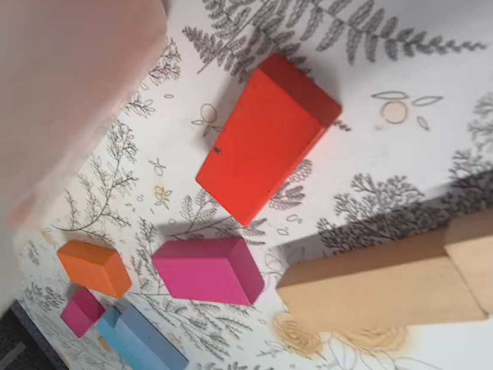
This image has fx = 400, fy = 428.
How wide must the gripper open to fit around the red block at (x=283, y=114) in cm? Just the number.
2.9
The pink block at (x=208, y=270) or the red block at (x=283, y=114), which one's closer?
red block
How wide is the pink block at (x=208, y=270), for grasping purposes in cm? Just the number.
3.2
How far do you reckon the red block at (x=283, y=114) is from the pink block at (x=208, y=270) in cm? Just the number.
9.7
How long is the red block at (x=283, y=114) in actual size in cm? Just the number.
6.0
